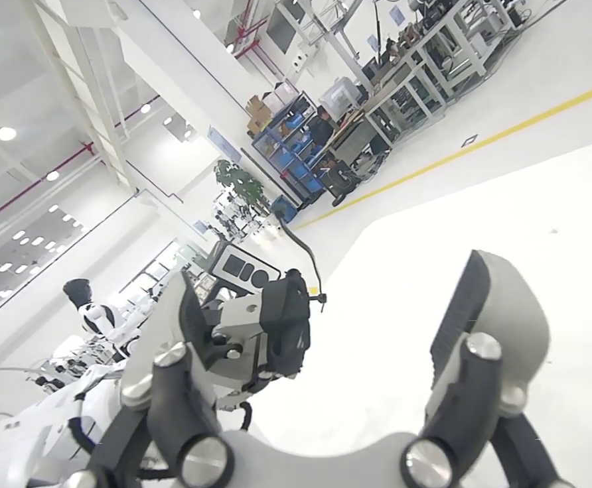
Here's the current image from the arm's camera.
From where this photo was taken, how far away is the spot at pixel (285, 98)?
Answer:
The camera is separated from the spot at pixel (285, 98) by 476 cm.
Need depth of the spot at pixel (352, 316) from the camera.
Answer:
The spot at pixel (352, 316) sits 56 cm from the camera.
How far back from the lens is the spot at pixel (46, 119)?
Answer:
The depth at the spot at pixel (46, 119) is 617 cm.
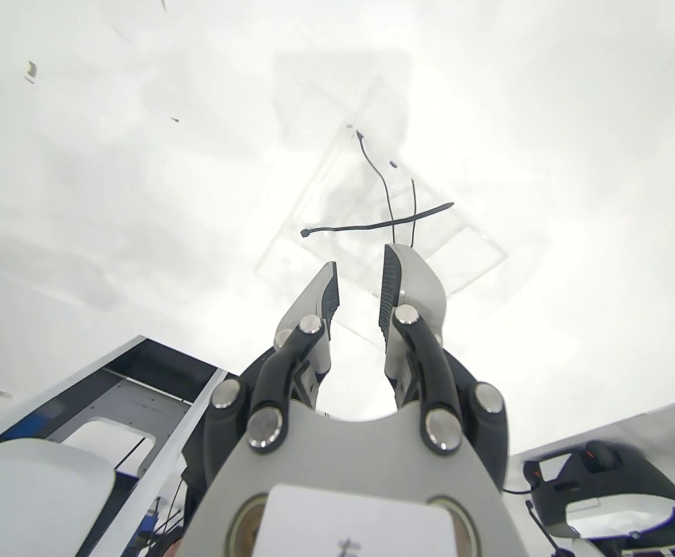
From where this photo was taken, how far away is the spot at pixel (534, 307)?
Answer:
The camera is separated from the spot at pixel (534, 307) by 16 cm.
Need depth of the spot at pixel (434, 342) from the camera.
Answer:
The spot at pixel (434, 342) sits 8 cm from the camera.
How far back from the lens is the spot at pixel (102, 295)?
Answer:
The depth at the spot at pixel (102, 295) is 24 cm.
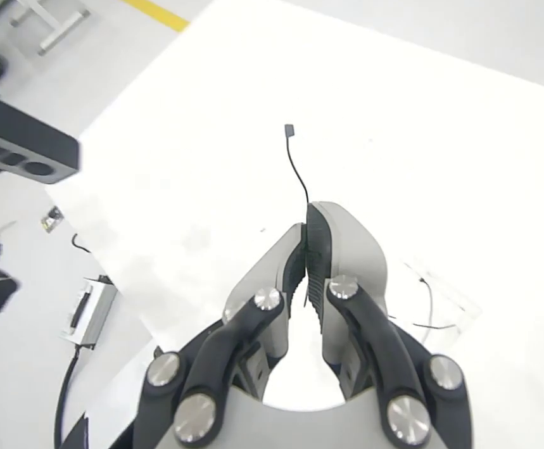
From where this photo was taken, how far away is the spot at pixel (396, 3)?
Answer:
The camera is separated from the spot at pixel (396, 3) by 132 cm.
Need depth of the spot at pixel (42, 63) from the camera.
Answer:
The spot at pixel (42, 63) sits 226 cm from the camera.
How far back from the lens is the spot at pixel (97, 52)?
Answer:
The depth at the spot at pixel (97, 52) is 206 cm.
